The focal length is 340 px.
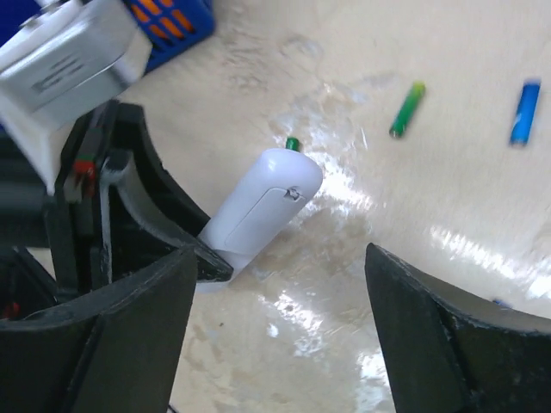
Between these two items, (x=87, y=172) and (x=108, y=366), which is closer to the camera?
(x=108, y=366)

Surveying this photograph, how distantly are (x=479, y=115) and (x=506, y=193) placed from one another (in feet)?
0.20

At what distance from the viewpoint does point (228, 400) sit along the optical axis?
10.67 inches

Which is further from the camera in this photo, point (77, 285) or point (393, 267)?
point (77, 285)

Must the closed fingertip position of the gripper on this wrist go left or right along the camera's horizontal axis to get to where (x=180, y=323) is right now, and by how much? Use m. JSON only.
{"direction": "left", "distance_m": 0.037}

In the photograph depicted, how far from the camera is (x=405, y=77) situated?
0.27 metres

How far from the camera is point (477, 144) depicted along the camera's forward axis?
0.23m

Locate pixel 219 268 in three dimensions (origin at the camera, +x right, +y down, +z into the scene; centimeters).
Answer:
(-4.2, 3.8, 22.8)

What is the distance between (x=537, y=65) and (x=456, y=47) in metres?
0.06

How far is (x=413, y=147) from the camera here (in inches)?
9.96

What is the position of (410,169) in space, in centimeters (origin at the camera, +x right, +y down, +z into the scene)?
(9.5, -3.2, 25.1)

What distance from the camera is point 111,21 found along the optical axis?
11.3cm

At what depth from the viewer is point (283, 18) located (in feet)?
1.11

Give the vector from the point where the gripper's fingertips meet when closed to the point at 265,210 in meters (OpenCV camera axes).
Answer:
(-0.009, -0.019, 0.053)

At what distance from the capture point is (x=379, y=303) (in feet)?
0.41

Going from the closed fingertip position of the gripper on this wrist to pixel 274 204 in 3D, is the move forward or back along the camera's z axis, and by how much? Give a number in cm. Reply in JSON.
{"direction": "forward", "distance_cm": 5.0}

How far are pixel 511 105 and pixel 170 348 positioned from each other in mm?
257

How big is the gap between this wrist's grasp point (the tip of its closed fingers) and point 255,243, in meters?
0.08

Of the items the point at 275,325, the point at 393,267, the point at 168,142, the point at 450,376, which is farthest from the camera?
the point at 168,142

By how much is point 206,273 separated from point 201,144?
6.46 inches

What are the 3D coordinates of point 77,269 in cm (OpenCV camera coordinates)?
(-10.7, 3.0, 17.5)

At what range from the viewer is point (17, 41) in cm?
10.7

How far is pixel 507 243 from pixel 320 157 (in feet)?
0.48

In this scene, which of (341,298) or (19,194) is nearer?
(19,194)

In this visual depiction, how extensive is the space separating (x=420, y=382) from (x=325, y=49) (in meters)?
0.29

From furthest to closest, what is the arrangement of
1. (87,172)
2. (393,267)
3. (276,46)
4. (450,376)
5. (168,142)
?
(168,142) > (276,46) > (87,172) > (393,267) > (450,376)

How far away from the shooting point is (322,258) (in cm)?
26.4
